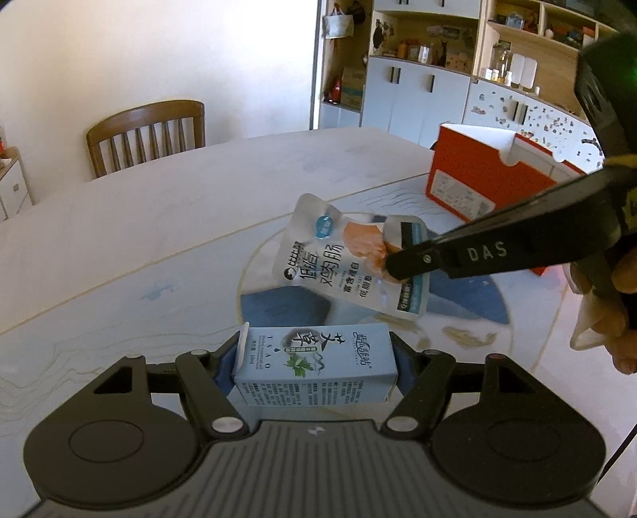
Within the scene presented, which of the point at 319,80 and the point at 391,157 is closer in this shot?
the point at 391,157

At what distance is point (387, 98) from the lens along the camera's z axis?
2189mm

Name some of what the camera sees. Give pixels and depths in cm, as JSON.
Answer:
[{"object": "red box", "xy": [478, 175], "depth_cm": 31.7}, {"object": "carton", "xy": [315, 361], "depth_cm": 11.7}]

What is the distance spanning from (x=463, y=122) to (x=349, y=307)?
2135 millimetres

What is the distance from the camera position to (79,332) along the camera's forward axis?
18.3 centimetres

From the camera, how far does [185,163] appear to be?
17.49 inches

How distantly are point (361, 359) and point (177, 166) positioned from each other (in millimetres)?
450

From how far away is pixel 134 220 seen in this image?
12.20 inches

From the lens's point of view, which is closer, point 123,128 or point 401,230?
point 401,230

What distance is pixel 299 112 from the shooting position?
1.271 m

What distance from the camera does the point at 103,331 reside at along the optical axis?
0.622 ft

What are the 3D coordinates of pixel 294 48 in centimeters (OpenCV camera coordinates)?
(-9.6, -95.1, 104.7)

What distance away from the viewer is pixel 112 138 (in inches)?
31.24

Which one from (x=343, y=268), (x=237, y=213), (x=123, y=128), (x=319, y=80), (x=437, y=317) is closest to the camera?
(x=343, y=268)

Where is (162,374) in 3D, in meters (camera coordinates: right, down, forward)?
(-0.051, 0.035, 0.084)

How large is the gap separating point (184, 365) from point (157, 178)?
408 mm

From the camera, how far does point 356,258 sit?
0.648 ft

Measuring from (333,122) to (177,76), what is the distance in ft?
7.316
